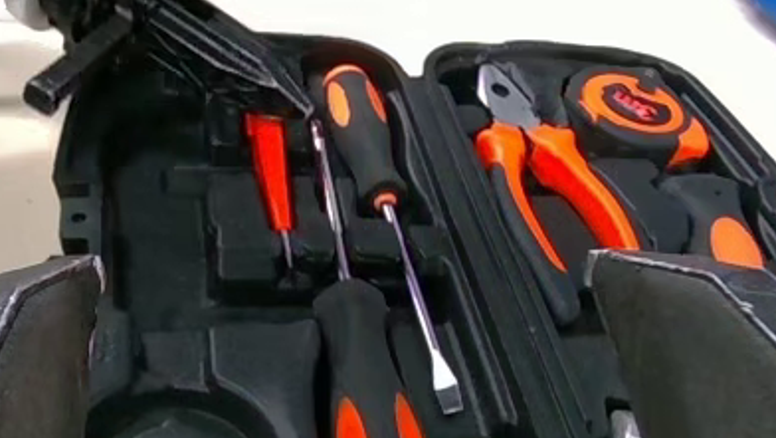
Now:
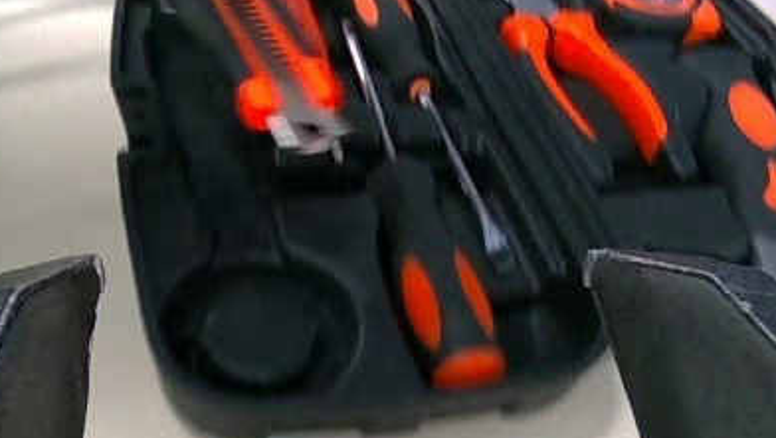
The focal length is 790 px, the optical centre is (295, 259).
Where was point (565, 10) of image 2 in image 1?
[546, 122]
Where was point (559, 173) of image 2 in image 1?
[519, 306]
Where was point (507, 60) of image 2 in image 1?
[479, 174]
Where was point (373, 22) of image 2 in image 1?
[343, 123]
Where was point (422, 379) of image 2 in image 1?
out of view
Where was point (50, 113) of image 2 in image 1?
out of view
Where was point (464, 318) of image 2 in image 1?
out of view
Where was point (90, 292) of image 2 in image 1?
on the gripper
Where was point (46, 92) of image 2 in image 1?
out of view
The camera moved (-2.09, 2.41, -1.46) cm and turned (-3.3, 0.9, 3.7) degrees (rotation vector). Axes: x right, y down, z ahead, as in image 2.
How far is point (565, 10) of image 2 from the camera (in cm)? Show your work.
Same point in image 1: (546, 122)
Lens distortion: small
Without the rotation = (546, 122) rotated by (3.3, -0.9, -3.7) degrees = (525, 60)
Shift in y = 60 - 10 = 50 px
Pixels from centre = 60 - 259 = -199 px
Depth = (focal length * move down - pixels from centre * move ahead) / shift = (790 * 2.41 - (-199) * (-1.46)) / 50 = (1903.9 - 290.54) / 50 = 1613.36 / 50 = 32.3 cm
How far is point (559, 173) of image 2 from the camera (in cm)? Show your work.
Same point in image 1: (519, 306)
Lens distortion: small
Without the rotation = (519, 306) rotated by (3.3, -0.9, -3.7) degrees = (506, 246)
Shift in y = 246 - 173 = 73 px
Pixels from centre = 246 - 259 = -13 px
Depth = (focal length * move down - pixels from centre * move ahead) / shift = (790 * 2.41 - (-13) * (-1.46)) / 73 = (1903.9 - 18.98) / 73 = 1884.92 / 73 = 25.8 cm
